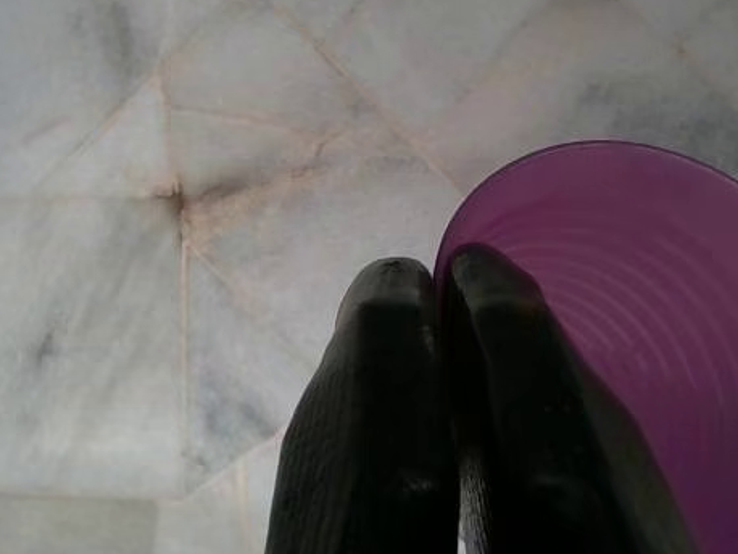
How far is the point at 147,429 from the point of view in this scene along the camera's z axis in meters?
0.70

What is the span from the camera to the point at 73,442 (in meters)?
0.71

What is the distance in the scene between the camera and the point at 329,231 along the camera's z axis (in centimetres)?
67.0

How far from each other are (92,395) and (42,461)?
0.09m

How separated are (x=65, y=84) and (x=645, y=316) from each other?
2.469 ft

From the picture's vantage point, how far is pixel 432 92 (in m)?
0.66

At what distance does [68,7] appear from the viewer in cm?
73.4

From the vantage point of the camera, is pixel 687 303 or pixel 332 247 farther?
pixel 332 247

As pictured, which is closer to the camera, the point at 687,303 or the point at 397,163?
the point at 687,303

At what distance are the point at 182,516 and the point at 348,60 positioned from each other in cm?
50.0

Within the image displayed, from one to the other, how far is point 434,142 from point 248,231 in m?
0.21

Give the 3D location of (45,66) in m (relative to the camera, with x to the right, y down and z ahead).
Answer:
(-0.368, -0.240, 0.735)

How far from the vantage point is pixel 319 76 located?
675 millimetres

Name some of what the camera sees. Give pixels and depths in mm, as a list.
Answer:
- purple cup (701, 363): 125 mm

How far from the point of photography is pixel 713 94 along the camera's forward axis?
2.029ft

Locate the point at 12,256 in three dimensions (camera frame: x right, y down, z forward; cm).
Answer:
(-39.5, -2.3, 72.9)

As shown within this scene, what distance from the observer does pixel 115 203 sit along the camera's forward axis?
2.329ft
